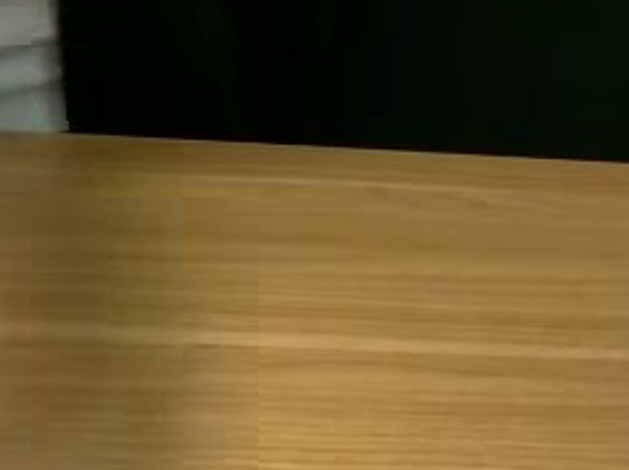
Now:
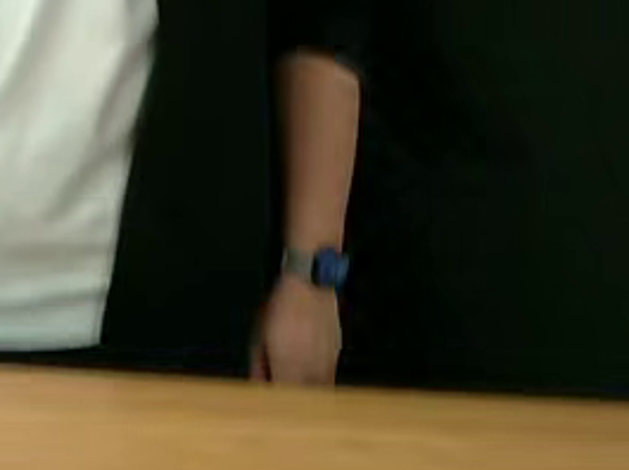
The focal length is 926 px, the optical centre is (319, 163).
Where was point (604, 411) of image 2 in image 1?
out of view
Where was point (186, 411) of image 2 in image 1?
[197, 164]
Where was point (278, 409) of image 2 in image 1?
[297, 163]
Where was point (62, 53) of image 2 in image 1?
out of view
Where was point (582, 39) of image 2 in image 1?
out of view
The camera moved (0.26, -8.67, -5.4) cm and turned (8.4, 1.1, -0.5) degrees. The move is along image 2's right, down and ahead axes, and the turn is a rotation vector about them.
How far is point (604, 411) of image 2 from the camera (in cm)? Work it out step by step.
In image 1: out of view, so can't triangulate
Estimated depth ~ 68.7 cm
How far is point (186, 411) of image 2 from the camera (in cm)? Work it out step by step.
In image 1: (197, 164)
Lens distortion: small
With the camera's turn undone = (197, 164) rotated by (-8.4, -1.1, 0.5) degrees = (177, 300)
Parallax in y = 300 - 411 = -111 px
Pixels from centre = 300 - 163 = 137 px
Depth = (focal length * move down - pixels from centre * move ahead) / parallax = (926 * (-8.67) - 137 * (-5.4)) / (-111) = (-8028.42 - (-739.8)) / (-111) = -7288.62 / (-111) = 65.7 cm
